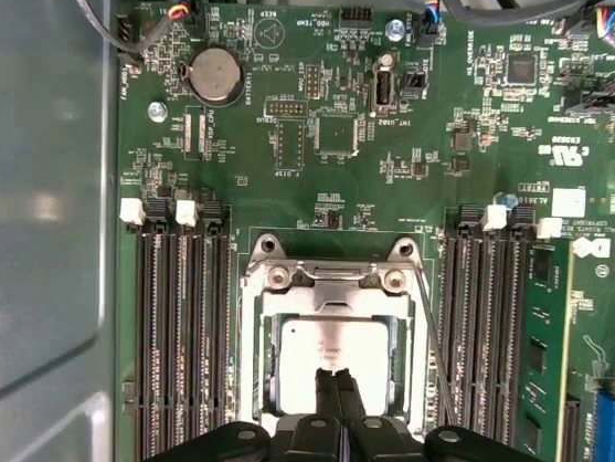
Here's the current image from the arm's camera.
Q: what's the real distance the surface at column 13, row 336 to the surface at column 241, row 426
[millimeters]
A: around 72 mm
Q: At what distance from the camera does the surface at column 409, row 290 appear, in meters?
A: around 0.176 m
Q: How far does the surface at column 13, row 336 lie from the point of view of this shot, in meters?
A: around 0.124 m
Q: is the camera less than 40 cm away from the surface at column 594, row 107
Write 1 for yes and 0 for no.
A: 1
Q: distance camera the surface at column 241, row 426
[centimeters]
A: around 11.0 cm
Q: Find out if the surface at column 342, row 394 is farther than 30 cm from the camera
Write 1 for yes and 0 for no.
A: 0
